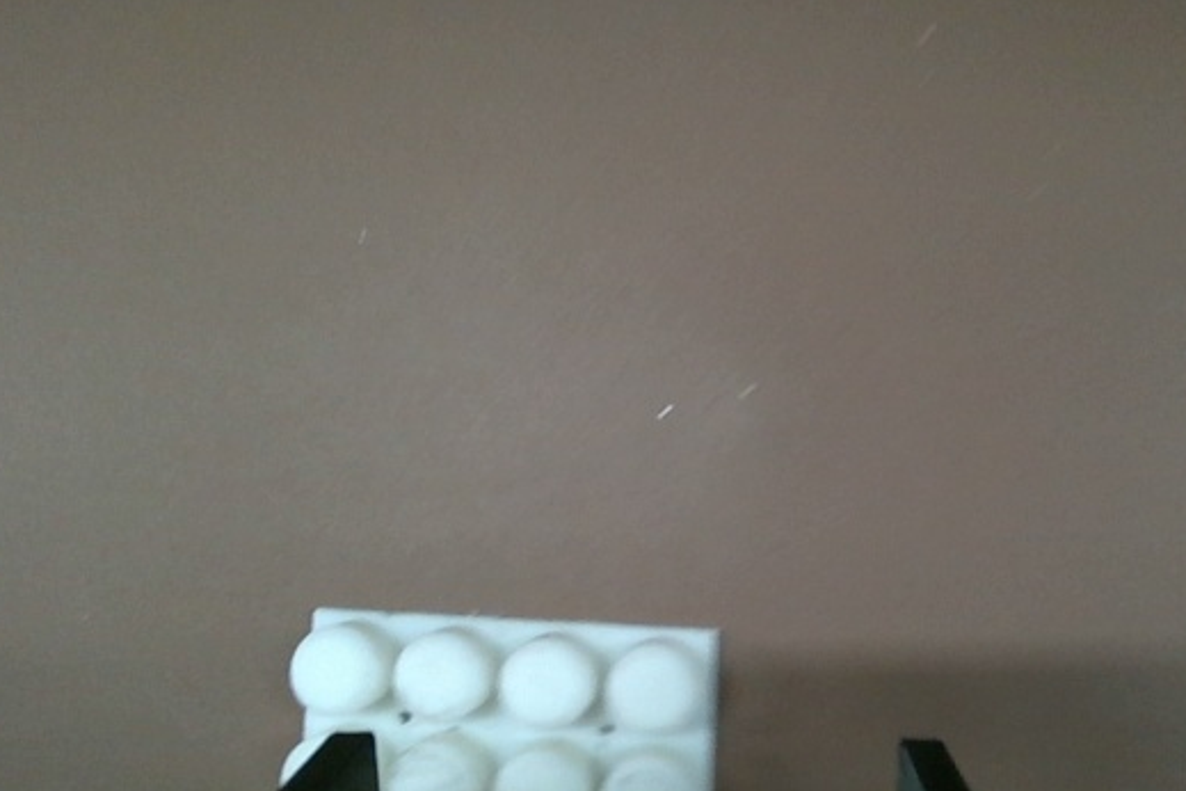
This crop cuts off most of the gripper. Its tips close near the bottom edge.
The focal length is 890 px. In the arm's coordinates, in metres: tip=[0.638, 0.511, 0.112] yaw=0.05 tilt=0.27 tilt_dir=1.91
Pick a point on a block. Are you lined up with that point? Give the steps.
Block: at (545, 746)
Spot straight below the gripper: (692, 687)
Offset right in the picture ≈ -0.042 m
Offset up in the picture ≈ -0.017 m
Picture right, in the arm's axes = (cos(yaw), sin(yaw)) = (cos(0.05), sin(0.05)) = (0.999, 0.050)
Picture up, in the arm's axes = (-sin(yaw), cos(yaw)) = (-0.050, 0.999)
Move = offset right × picture right + offset up × picture up = -0.042 × (0.999, 0.050) + (-0.017) × (-0.050, 0.999) = (-0.041, -0.019) m
Goal = tip + move = (0.638, 0.511) + (-0.041, -0.019) = (0.597, 0.492) m
Length of the move = √((-0.041)² + (-0.019)²) = 0.045 m
Lined up (within 0.02 m)? 0.045 ≥ 0.02, so no
